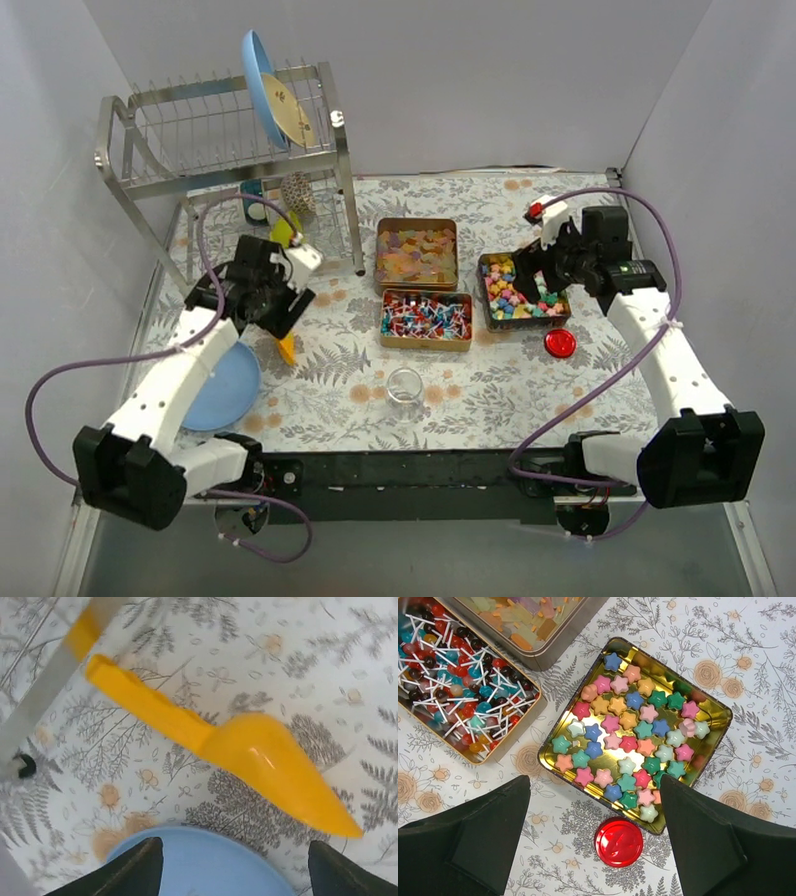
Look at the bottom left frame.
### Do I correct left or right to get aligned with the orange scoop located at (255, 758)?
right

### What distance is the orange scoop located at (255, 758) from the camera at?
234 mm

